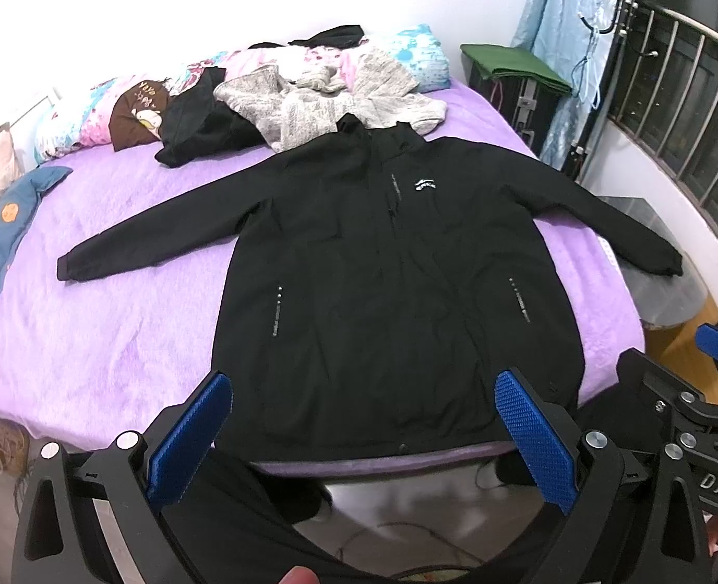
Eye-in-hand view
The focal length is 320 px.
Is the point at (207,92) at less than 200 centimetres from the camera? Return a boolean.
true

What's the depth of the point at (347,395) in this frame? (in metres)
0.422 metres

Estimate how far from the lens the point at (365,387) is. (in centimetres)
42.8 centimetres

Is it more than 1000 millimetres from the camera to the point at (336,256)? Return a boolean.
false

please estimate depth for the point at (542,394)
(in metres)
0.405 metres

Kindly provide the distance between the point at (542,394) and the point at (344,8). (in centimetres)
148.9 centimetres

